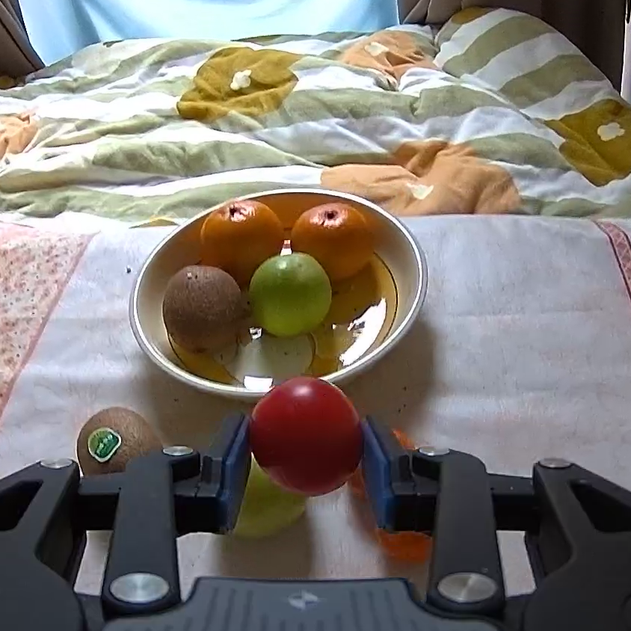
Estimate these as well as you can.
Operator: How much is the width of the green apple at 291,288?
(1) 5.1 centimeters
(2) 7.2 centimeters
Robot: (1) 5.1 centimeters
Operator: How much is the width of the kiwi at 203,309?
(1) 23.7 centimeters
(2) 49.5 centimeters
(3) 5.5 centimeters
(4) 11.4 centimeters
Robot: (3) 5.5 centimeters
Operator: What distance is the green apple at 291,288 from the camera at?
(1) 34.2 centimeters
(2) 22.0 centimeters
(3) 14.1 centimeters
(4) 53.2 centimeters
Robot: (1) 34.2 centimeters
Operator: what is distance of the bowl to the camera
(1) 58.9 centimeters
(2) 24.0 centimeters
(3) 37.6 centimeters
(4) 15.3 centimeters
Robot: (3) 37.6 centimeters
